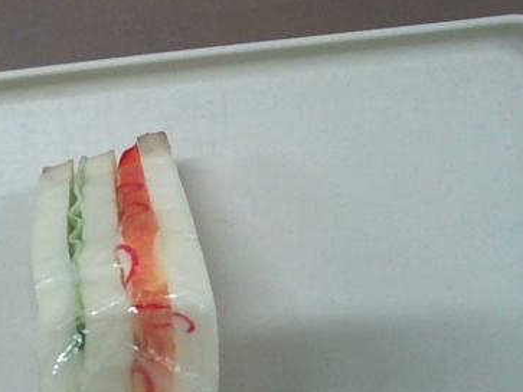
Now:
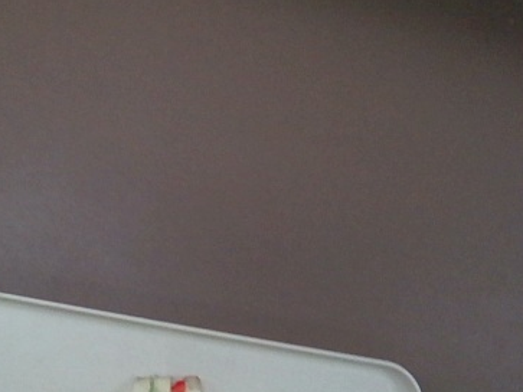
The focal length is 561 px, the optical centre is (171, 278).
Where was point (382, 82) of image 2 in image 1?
out of view
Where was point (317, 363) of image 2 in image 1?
[373, 63]
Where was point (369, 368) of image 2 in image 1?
[473, 43]
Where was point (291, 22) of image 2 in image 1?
out of view
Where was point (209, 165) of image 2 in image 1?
out of view
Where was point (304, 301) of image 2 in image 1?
out of view
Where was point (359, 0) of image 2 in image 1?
out of view
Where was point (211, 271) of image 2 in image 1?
out of view
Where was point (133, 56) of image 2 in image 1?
out of view
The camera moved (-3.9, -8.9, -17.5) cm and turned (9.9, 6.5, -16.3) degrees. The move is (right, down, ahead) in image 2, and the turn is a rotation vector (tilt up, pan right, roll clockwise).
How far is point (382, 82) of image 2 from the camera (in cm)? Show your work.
In image 1: out of view, so can't triangulate
Estimated depth ≈ 45.3 cm
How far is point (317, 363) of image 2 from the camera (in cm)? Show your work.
In image 1: (373, 63)
Lens distortion: small
With the camera's turn undone = (373, 63) rotated by (-9.9, -6.5, 16.3) degrees = (332, 223)
Shift in y = 223 - 363 = -140 px
Pixels from centre = 223 - 278 = -55 px
Depth = (focal length · move down - pixels from centre · move ahead) / shift = (561 · (-8.9) - (-55) · (-17.5)) / (-140) = (-4992.9 - 962.5) / (-140) = -5955.4 / (-140) = 42.5 cm
